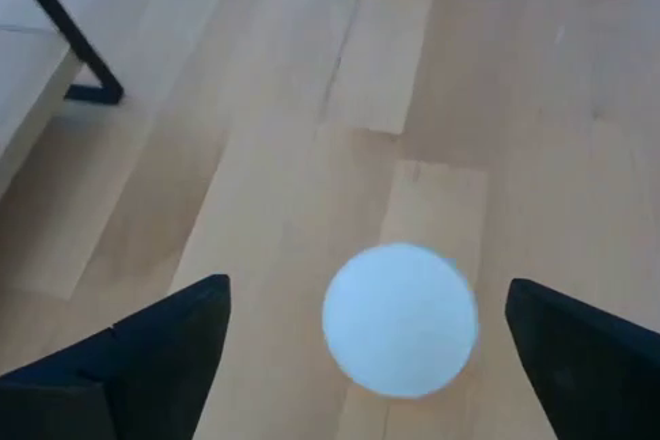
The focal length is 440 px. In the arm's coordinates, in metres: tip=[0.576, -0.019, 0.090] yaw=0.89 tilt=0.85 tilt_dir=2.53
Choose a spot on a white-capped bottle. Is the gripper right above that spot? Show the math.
White-capped bottle: pixel (401, 318)
Where the gripper would land: (371, 324)
Error right in the image ≈ 0.008 m
Error up in the image ≈ 0.001 m
Image right, in the arm's axes = (cos(yaw), sin(yaw)) = (cos(0.89), sin(0.89)) = (0.629, 0.777)
Image up, in the arm's axes = (-sin(yaw), cos(yaw)) = (-0.777, 0.629)
Move = error right × image right + error up × image up = 0.008 × (0.629, 0.777) + 0.001 × (-0.777, 0.629) = (0.004, 0.007) m
New position = tip + move = (0.576, -0.019) + (0.004, 0.007) = (0.580, -0.012) m
Distance to move = √(0.004² + 0.007²) = 0.008 m
Lined up (within 0.02 m)? 0.008 < 0.02, so yes
